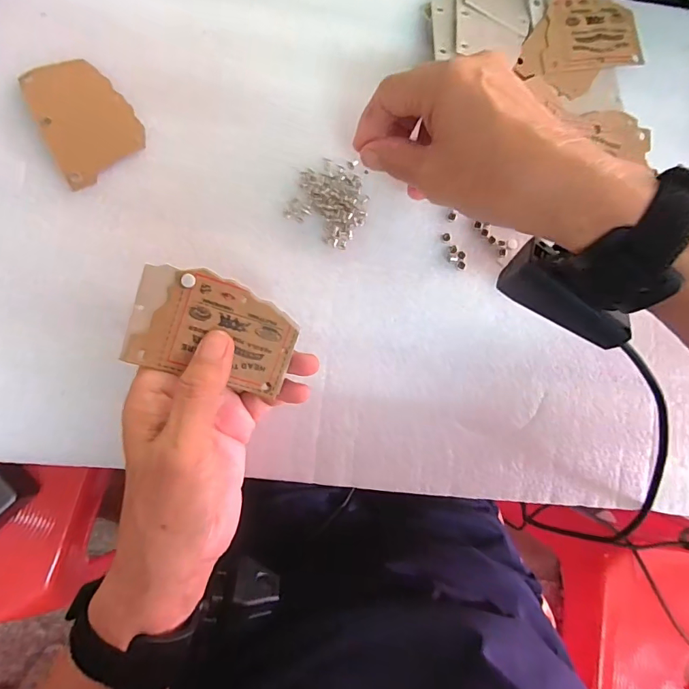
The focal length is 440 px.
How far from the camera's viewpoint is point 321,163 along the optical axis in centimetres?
29.4

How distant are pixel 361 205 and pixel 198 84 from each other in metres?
0.136

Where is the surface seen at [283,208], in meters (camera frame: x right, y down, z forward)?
(-0.040, -0.090, 0.289)

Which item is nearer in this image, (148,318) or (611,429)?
(148,318)

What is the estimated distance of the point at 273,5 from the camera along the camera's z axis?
0.298 meters

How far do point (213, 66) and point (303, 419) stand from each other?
0.244 meters

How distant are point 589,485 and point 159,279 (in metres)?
0.299

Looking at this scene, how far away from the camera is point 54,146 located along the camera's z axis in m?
0.263

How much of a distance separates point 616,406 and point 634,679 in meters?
0.510

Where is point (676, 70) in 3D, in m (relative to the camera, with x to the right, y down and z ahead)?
(0.260, -0.216, 0.355)

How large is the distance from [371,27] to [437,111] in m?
0.147

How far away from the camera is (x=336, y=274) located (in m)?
0.288

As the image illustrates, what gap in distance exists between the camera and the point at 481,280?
0.302 meters

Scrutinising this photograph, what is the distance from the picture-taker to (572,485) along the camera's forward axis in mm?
304

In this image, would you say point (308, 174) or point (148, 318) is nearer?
point (148, 318)

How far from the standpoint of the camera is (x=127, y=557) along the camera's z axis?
0.673 ft

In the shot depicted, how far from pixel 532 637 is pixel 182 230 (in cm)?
37.1

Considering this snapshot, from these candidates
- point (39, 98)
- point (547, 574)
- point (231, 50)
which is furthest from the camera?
point (547, 574)

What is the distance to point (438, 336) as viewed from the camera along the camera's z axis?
29.5 cm

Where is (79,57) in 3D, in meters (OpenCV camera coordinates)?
(-0.170, -0.184, 0.272)

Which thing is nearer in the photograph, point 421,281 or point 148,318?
point 148,318

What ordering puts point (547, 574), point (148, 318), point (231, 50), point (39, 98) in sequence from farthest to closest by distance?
point (547, 574) → point (231, 50) → point (39, 98) → point (148, 318)

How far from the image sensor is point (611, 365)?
310 millimetres
